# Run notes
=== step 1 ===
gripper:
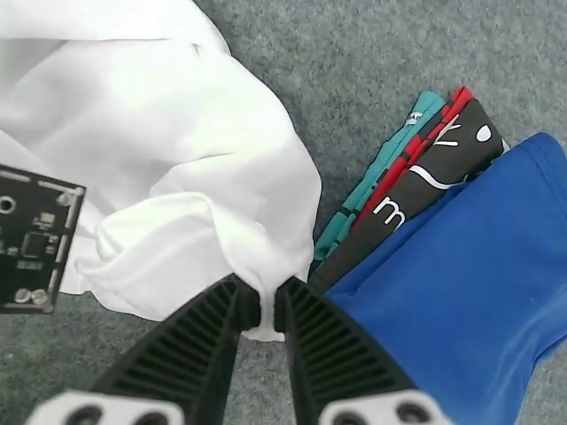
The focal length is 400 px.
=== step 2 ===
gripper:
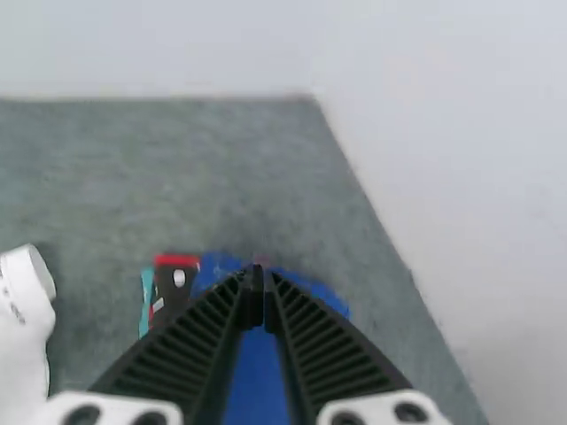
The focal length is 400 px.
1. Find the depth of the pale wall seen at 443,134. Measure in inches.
Around 16.8 inches.
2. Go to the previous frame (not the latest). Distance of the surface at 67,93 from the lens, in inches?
6.6 inches from the camera.
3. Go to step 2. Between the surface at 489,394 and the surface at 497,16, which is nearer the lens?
The surface at 497,16, it seems.
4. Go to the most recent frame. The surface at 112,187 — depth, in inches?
The surface at 112,187 sits about 16.1 inches away.
